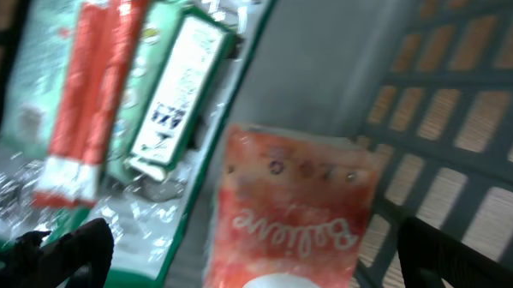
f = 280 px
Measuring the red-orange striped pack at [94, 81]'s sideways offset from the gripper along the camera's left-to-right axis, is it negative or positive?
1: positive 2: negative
2
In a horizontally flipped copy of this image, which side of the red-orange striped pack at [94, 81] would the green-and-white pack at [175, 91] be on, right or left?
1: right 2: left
2
